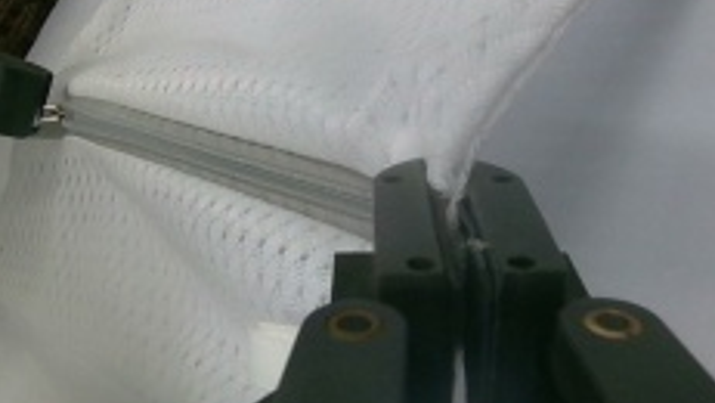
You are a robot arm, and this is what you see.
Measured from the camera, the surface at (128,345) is 220 mm away.
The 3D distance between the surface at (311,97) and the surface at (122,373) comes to 106 mm.
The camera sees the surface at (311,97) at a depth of 198 mm.
